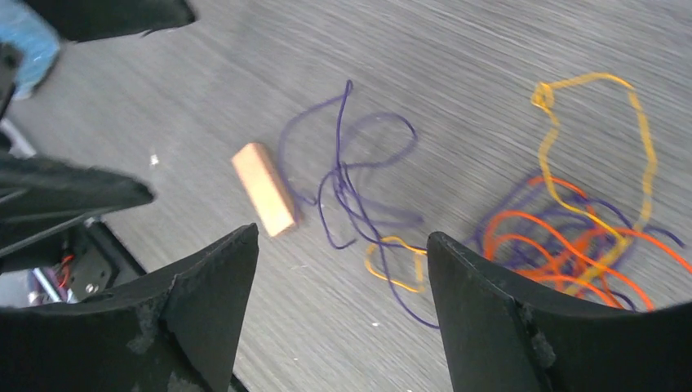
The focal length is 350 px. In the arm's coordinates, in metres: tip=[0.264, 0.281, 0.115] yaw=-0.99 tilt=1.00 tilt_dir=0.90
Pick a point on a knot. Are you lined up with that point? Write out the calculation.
Knot: pixel (541, 98)
Where the gripper would land, going straight down: (408, 227)
Error right in the picture ≈ 0.083 m
Error up in the picture ≈ 0.079 m
Picture right, in the arm's axes = (cos(yaw), sin(yaw)) = (cos(-0.99), sin(-0.99)) = (0.549, -0.836)
Picture up, in the arm's axes = (-sin(yaw), cos(yaw)) = (0.836, 0.549)
Move = error right * picture right + error up * picture up = 0.083 * (0.549, -0.836) + 0.079 * (0.836, 0.549) = (0.112, -0.026) m
New position = tip + move = (0.264, 0.281) + (0.112, -0.026) = (0.376, 0.255) m
Distance to move = sqrt(0.112^2 + (-0.026)^2) = 0.115 m
Lined up (within 0.02 m)? 0.115 >= 0.02, so no
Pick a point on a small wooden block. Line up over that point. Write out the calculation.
Small wooden block: pixel (255, 169)
Where the gripper would land, going straight down: (408, 227)
Error right in the picture ≈ -0.119 m
Error up in the picture ≈ 0.045 m
Picture right, in the arm's axes = (cos(yaw), sin(yaw)) = (cos(-0.99), sin(-0.99)) = (0.549, -0.836)
Picture up, in the arm's axes = (-sin(yaw), cos(yaw)) = (0.836, 0.549)
Move = error right * picture right + error up * picture up = -0.119 * (0.549, -0.836) + 0.045 * (0.836, 0.549) = (-0.028, 0.124) m
New position = tip + move = (0.264, 0.281) + (-0.028, 0.124) = (0.236, 0.405) m
Distance to move = sqrt((-0.028)^2 + 0.124^2) = 0.127 m
Lined up before moving (within 0.02 m)? 0.127 >= 0.02, so no
